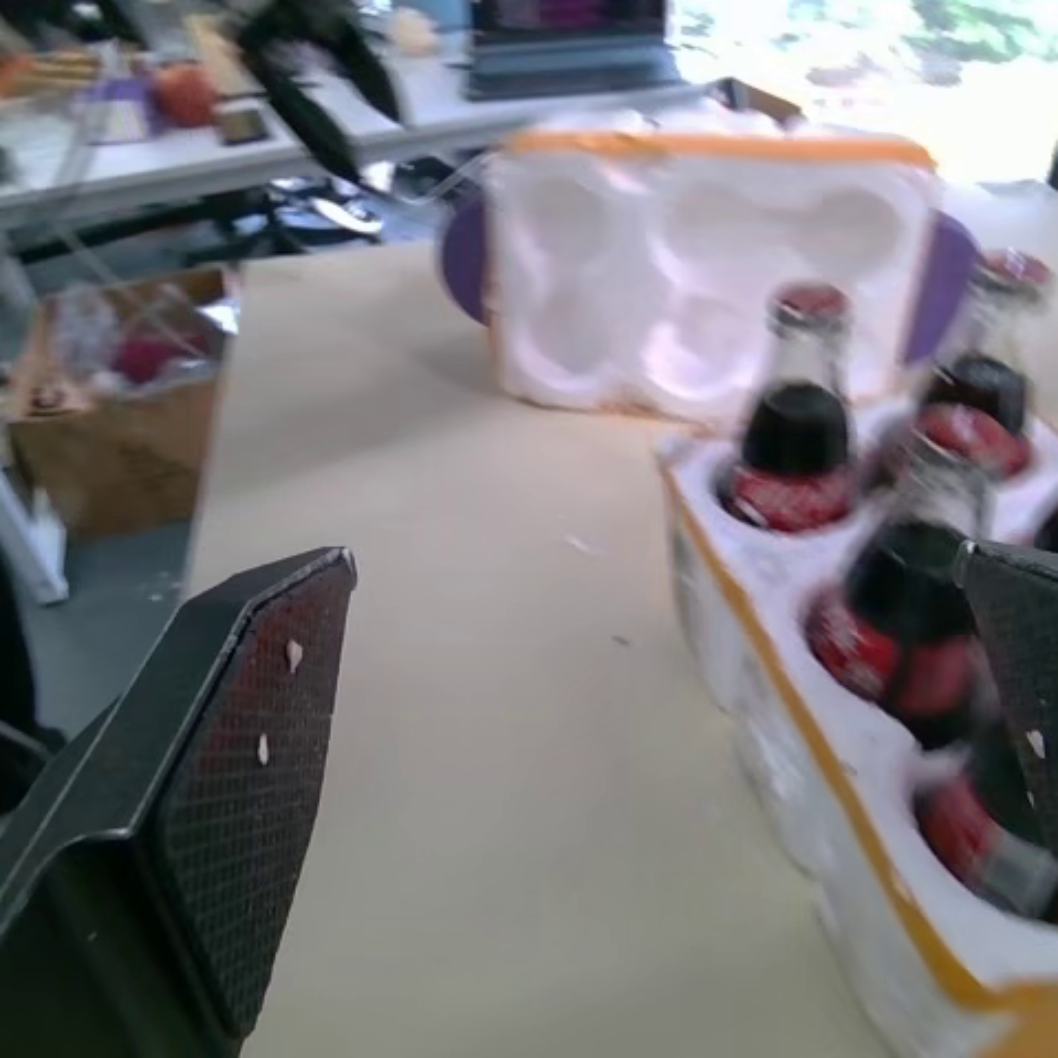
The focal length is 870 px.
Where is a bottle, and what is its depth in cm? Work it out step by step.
Location: (792, 483)
Edges: (782, 530), (839, 289)
Size in pixels = sqrt((839 - 782)^2 + (530 - 289)^2) = 248 px
True size: about 9.7 cm
Depth = focal length * true size / size in pixels = 870 * 9.7 / 248 = 34.0 cm
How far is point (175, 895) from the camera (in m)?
0.06
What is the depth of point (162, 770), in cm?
5.9
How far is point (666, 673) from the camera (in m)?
0.42
